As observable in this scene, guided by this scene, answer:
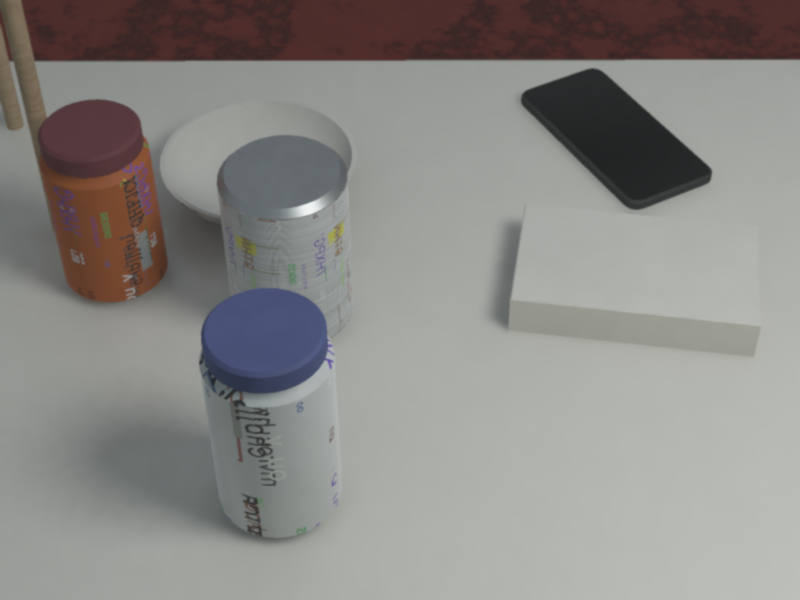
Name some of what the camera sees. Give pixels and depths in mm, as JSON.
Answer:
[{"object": "phone", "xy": [616, 138], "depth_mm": 999}, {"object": "jar", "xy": [102, 200], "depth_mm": 835}]

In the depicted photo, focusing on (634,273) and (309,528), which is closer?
(309,528)

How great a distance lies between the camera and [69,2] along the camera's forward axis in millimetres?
2419

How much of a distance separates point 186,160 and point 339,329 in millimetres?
184

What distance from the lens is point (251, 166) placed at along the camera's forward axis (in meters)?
0.819

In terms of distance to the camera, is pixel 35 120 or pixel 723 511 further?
pixel 35 120

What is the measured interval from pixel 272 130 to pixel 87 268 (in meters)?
0.189

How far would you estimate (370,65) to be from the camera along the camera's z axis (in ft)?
3.537

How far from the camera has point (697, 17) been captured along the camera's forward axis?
236.9 cm

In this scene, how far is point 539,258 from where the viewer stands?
88.4cm

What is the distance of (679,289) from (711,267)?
0.095 ft

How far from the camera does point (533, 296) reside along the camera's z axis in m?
0.860

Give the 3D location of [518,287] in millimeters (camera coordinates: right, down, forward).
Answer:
(71, -7, 865)

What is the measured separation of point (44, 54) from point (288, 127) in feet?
4.684

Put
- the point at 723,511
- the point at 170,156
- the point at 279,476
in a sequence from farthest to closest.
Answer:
the point at 170,156
the point at 723,511
the point at 279,476

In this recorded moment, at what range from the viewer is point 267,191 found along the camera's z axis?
31.61 inches

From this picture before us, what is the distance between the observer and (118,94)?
1.055m

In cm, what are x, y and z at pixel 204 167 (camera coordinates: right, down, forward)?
(-13.2, -9.0, 98.0)
